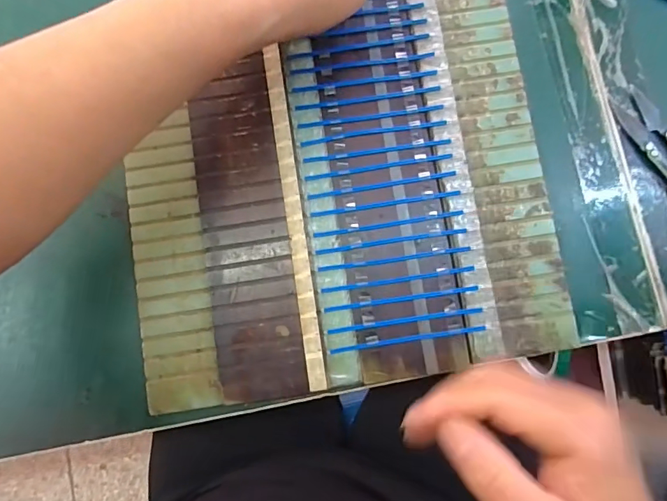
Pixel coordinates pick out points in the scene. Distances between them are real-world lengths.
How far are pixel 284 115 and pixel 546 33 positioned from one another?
18.4 centimetres

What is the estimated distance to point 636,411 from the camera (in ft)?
1.786

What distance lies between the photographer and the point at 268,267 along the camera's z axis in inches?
10.61

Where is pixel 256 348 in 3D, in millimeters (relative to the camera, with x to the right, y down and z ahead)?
(-46, 59, 261)

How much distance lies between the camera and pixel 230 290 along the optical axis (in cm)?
26.7

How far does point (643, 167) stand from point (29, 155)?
0.337 metres

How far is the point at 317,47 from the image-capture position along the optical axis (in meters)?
0.294

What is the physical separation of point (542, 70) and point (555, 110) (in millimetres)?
28

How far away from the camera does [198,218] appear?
0.906 feet

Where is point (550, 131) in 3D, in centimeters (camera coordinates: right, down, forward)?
(14.0, -7.6, 29.0)

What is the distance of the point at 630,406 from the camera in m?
0.550

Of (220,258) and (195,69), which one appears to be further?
(220,258)

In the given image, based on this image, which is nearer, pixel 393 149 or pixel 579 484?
pixel 579 484

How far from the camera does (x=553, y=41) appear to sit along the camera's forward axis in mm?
300

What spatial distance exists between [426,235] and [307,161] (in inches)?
3.49

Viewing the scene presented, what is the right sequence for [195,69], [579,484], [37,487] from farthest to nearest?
[37,487] → [195,69] → [579,484]

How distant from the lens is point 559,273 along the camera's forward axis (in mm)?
274

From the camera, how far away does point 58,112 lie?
0.170m

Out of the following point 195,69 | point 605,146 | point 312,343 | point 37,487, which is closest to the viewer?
point 195,69

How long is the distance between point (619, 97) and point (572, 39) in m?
0.049

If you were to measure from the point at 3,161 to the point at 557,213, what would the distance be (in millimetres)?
292

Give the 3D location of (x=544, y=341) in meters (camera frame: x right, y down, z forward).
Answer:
(0.126, 0.055, 0.267)

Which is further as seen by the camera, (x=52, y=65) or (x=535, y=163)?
(x=535, y=163)
